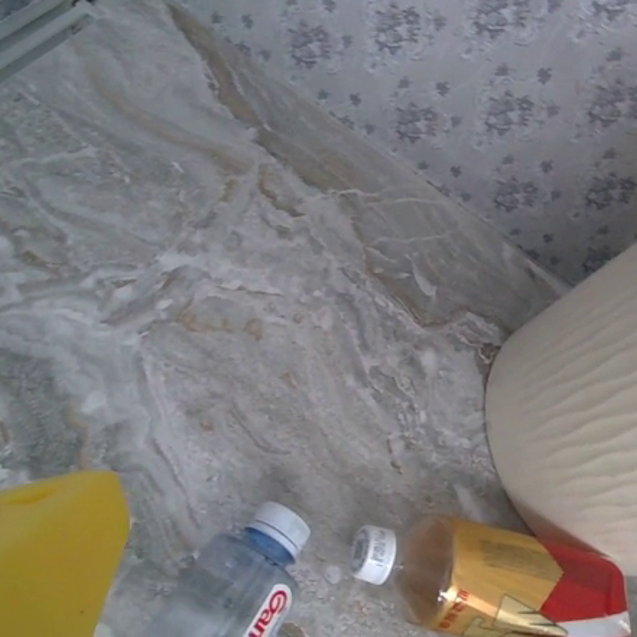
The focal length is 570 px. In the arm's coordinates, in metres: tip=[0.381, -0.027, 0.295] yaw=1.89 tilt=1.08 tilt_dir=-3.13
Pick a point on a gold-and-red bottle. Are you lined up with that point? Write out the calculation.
Gold-and-red bottle: at (507, 587)
Spot straight below the gripper: (154, 594)
Gap right in the picture ≈ 0.185 m
Gap up in the picture ≈ 0.006 m
Picture right, in the arm's axes = (cos(yaw), sin(yaw)) = (cos(1.89), sin(1.89)) = (-0.314, 0.949)
Picture up, in the arm's axes = (-sin(yaw), cos(yaw)) = (-0.949, -0.314)
Move = gap right × picture right + gap up × picture up = 0.185 × (-0.314, 0.949) + 0.006 × (-0.949, -0.314) = (-0.064, 0.174) m
Target = tip + move = (0.381, -0.027) + (-0.064, 0.174) = (0.317, 0.147) m
Distance to move = √((-0.064)² + 0.174²) = 0.185 m
Lined up (within 0.02 m)? 0.185 ≥ 0.02, so no
